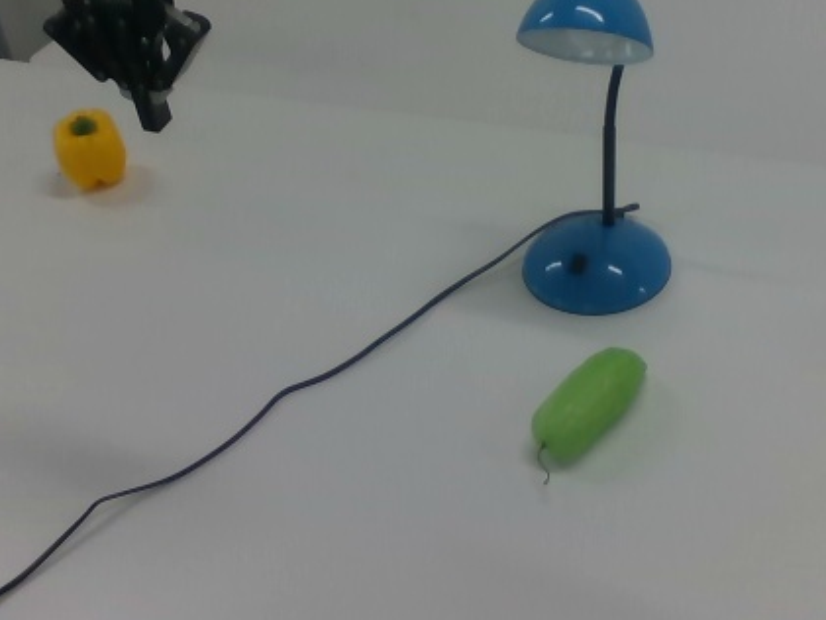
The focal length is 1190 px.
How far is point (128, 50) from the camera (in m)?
0.840
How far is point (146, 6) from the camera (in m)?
0.817
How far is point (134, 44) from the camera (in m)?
0.834
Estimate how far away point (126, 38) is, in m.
0.834
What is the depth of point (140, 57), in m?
0.844
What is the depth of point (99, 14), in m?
0.835
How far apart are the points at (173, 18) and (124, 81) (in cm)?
7.5
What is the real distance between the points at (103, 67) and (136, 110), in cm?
4.0
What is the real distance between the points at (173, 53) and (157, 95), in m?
0.052
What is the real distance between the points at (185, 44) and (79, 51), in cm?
9.6
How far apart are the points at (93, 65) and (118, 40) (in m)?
0.038
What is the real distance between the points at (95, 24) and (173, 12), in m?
0.057
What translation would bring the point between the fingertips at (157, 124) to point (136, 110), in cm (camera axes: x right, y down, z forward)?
-1.2, -1.0, -1.7
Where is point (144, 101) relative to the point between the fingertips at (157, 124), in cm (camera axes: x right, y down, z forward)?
-0.4, -1.6, -2.7
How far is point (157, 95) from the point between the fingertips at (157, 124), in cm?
3.5
